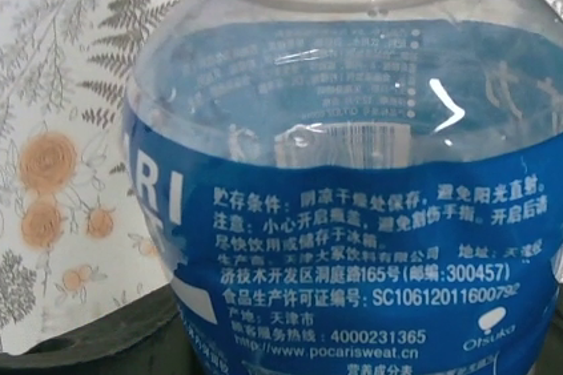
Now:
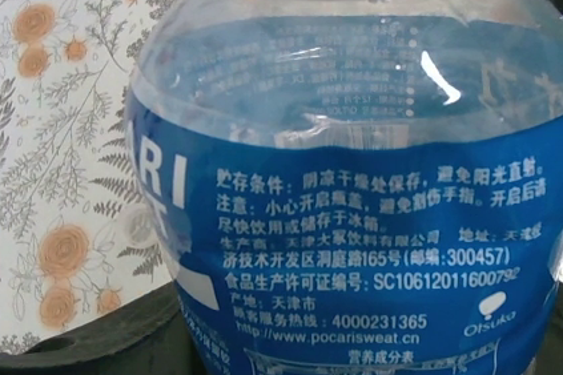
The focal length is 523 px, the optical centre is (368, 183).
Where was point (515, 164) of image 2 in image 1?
moved
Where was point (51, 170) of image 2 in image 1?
[31, 68]
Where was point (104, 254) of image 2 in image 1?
[94, 169]
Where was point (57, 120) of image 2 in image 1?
[38, 9]
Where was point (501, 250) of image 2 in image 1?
moved
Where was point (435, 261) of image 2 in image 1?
moved
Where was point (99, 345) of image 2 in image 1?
on the gripper
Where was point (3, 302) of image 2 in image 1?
out of view
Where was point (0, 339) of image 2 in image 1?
out of view
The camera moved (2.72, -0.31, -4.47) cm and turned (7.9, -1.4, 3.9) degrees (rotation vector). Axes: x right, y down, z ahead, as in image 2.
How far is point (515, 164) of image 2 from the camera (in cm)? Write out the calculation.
Same point in image 1: it moved, so can't triangulate
Depth by eye ≈ 5.5 cm
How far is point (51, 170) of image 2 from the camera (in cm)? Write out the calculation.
Same point in image 1: (31, 68)
Lens distortion: small
Corrected for the turn = (31, 68) rotated by (-7.9, 1.4, -3.9) degrees = (50, 165)
Shift in y = 165 - 170 = -5 px, too small to triangulate
Depth by eye ≈ 41.0 cm
